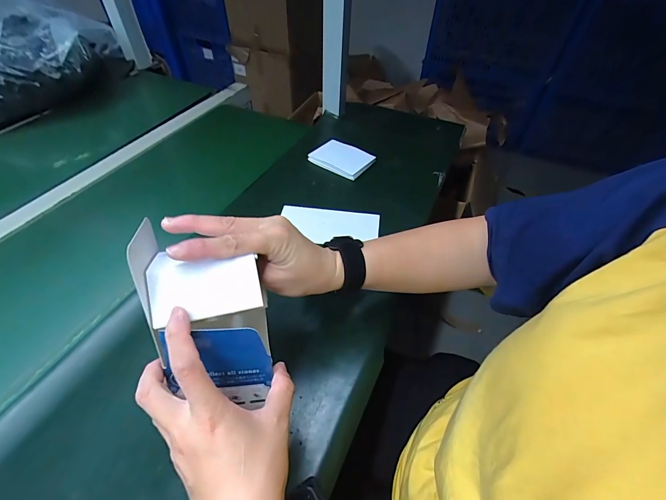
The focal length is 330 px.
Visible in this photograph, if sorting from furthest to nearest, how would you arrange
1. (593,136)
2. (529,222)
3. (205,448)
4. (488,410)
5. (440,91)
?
1. (593,136)
2. (440,91)
3. (529,222)
4. (488,410)
5. (205,448)

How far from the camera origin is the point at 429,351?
2.034ft

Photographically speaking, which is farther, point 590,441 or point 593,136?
point 593,136

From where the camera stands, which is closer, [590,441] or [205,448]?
[590,441]

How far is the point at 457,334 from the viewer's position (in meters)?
0.62

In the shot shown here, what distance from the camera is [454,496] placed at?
245 millimetres

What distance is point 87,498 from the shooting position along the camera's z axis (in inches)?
11.29

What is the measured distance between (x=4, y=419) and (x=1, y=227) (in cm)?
31.0

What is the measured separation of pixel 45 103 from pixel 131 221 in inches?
14.34

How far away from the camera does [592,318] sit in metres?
0.20

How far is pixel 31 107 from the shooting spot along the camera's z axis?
25.76 inches

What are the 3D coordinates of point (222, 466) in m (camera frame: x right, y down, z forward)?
(-0.066, 0.130, 0.198)

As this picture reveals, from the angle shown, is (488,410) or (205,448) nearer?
(205,448)

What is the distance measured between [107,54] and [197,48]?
1187 millimetres

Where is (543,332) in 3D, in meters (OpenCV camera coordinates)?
(0.139, 0.055, 0.219)

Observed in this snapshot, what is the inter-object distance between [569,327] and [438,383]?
1.102 feet

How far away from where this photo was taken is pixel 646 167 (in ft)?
0.78

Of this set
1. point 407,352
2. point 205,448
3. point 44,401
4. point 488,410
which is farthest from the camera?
point 407,352

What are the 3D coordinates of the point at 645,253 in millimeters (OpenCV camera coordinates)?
(189, 2, 200)

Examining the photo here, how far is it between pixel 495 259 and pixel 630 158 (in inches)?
73.73

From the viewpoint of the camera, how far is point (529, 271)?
11.42 inches

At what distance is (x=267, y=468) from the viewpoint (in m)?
0.21

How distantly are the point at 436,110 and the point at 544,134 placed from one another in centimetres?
103.7
